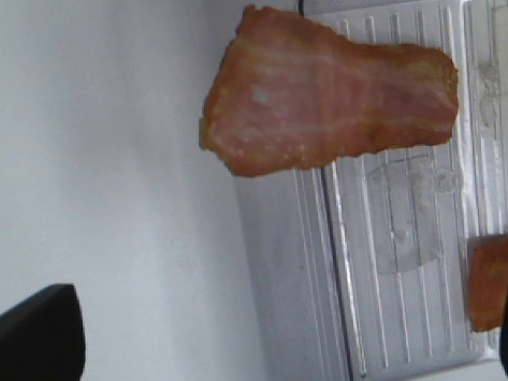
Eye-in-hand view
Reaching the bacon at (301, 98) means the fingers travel 0 centimetres right, 4 centimetres up and 6 centimetres forward.
